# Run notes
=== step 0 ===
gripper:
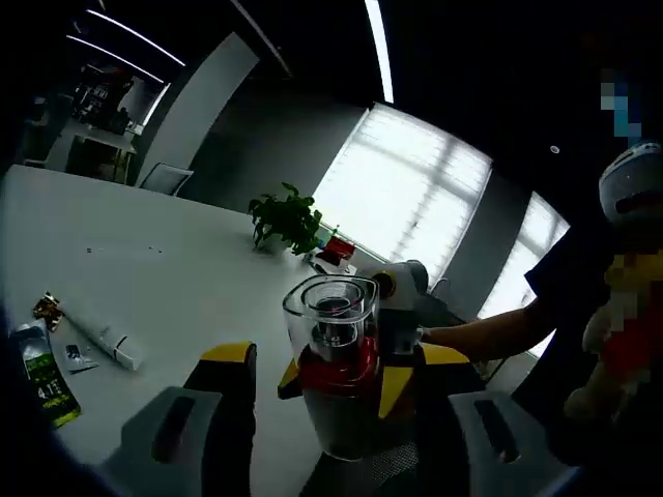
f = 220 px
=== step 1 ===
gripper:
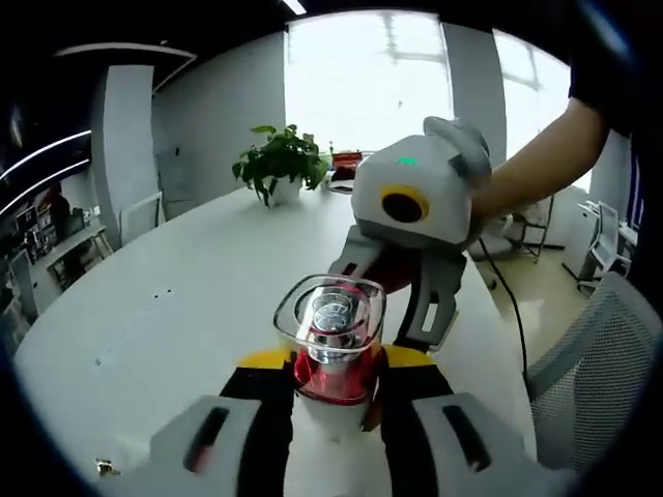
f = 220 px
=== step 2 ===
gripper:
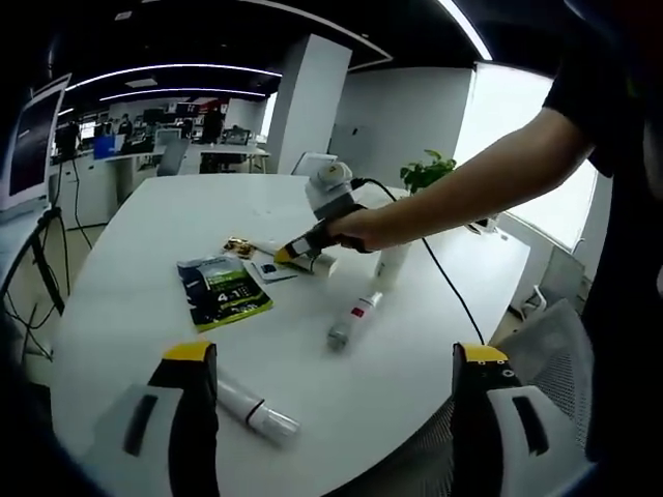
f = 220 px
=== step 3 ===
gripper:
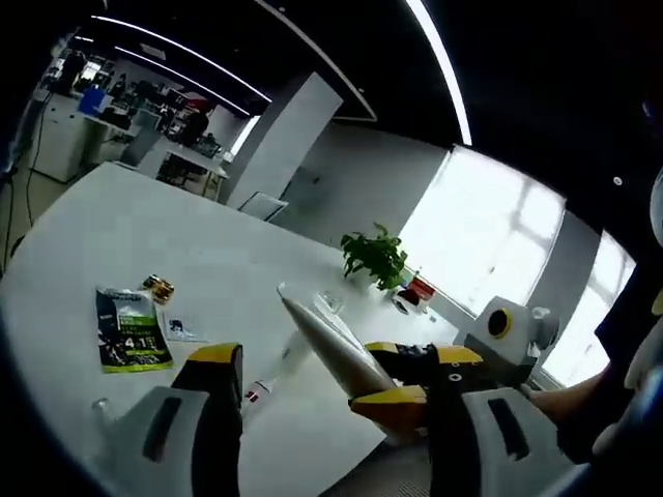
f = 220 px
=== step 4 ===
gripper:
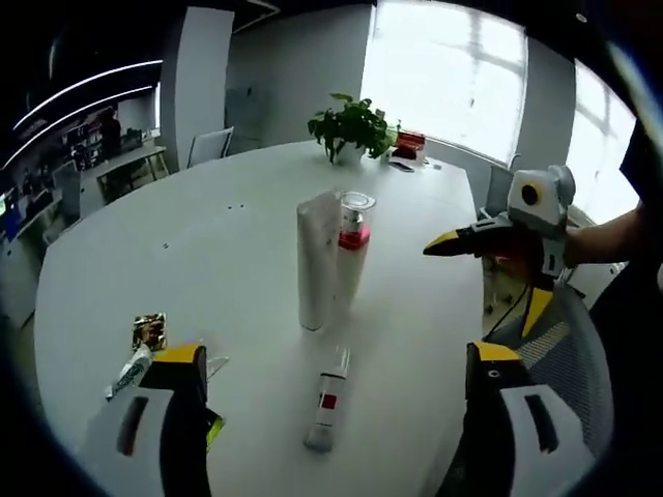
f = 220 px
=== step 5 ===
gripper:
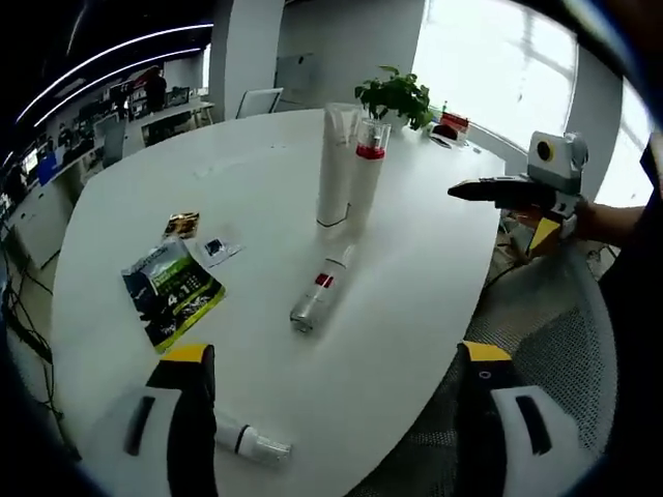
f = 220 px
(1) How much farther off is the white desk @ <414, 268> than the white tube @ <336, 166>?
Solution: 7 centimeters
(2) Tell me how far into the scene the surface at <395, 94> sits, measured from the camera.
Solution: 76 centimeters
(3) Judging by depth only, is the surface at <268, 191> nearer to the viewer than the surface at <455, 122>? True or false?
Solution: True
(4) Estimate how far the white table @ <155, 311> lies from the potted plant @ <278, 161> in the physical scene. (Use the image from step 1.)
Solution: 63 centimeters
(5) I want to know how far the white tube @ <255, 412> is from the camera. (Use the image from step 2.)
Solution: 14 centimeters
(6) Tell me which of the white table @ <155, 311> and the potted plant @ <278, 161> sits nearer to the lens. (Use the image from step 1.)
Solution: The white table
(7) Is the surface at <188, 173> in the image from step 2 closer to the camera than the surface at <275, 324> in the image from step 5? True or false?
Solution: False
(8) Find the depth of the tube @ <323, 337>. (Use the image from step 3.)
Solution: 12 centimeters
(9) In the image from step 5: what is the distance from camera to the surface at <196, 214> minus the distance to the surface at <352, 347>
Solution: 12 centimeters
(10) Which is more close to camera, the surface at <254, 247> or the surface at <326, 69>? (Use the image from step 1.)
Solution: The surface at <254, 247>
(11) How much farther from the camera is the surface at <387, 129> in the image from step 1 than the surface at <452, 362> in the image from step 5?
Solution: 180 centimeters
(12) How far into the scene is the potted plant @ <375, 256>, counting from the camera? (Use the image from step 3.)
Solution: 108 centimeters
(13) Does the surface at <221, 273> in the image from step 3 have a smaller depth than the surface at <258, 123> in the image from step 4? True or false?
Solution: True
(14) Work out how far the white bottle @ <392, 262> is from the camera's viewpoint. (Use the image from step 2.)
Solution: 38 centimeters
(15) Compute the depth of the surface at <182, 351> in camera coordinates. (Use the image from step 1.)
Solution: 22 centimeters
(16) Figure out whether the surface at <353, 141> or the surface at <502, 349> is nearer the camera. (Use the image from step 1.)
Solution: The surface at <502, 349>
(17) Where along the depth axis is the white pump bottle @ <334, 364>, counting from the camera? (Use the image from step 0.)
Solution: 10 centimeters
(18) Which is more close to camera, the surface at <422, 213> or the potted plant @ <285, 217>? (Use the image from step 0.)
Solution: The potted plant @ <285, 217>
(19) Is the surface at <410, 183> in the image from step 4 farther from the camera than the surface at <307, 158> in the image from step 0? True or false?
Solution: False
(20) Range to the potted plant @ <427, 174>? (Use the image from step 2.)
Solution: 99 centimeters
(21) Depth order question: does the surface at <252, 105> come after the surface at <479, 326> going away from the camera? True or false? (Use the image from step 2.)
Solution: True
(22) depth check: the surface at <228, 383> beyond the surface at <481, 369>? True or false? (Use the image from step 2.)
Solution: True
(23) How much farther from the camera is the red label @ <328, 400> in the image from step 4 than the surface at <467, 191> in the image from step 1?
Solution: 7 centimeters
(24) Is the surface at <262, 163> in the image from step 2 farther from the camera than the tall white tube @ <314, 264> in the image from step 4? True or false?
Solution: True
